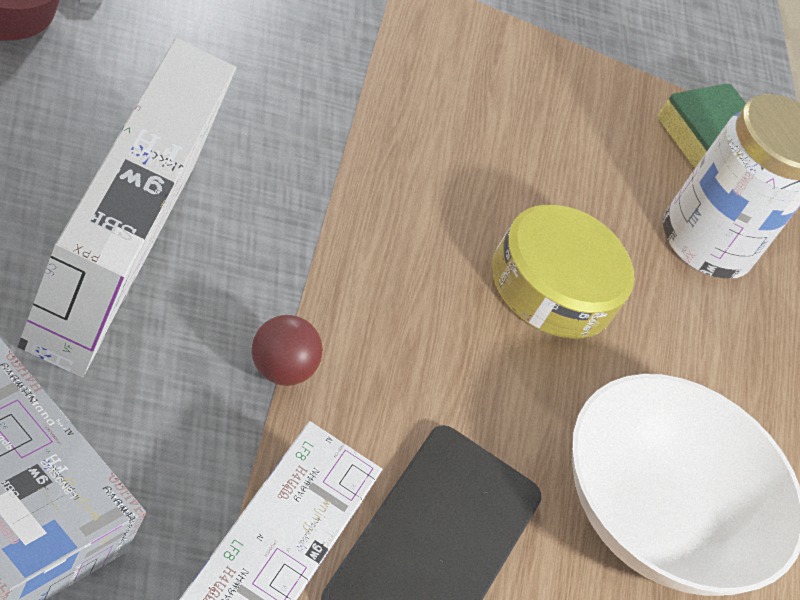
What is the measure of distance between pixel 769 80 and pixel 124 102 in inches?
20.25

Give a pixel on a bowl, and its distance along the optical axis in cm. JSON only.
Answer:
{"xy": [685, 486], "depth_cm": 117.1}

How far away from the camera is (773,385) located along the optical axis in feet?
4.133

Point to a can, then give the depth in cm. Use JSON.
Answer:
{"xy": [562, 271], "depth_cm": 120.2}

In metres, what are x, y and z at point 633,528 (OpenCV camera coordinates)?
(0.135, 0.132, 1.136)

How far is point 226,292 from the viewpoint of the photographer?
1.141 meters

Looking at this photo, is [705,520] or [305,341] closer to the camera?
[305,341]

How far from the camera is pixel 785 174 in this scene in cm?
122.6

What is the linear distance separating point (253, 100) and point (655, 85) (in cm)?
32.0

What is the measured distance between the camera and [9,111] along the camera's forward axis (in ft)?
3.831

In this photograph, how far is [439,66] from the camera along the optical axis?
52.60 inches

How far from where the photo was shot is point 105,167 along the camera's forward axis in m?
1.043

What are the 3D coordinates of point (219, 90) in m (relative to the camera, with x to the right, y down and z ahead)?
(-0.102, -0.118, 1.111)

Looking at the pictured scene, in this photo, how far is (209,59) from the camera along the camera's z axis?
1124 mm

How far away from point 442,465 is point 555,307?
141 millimetres

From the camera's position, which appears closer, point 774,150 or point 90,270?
point 90,270

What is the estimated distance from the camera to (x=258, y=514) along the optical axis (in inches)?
39.58

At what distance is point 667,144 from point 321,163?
273mm

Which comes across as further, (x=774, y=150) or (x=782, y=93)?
(x=782, y=93)
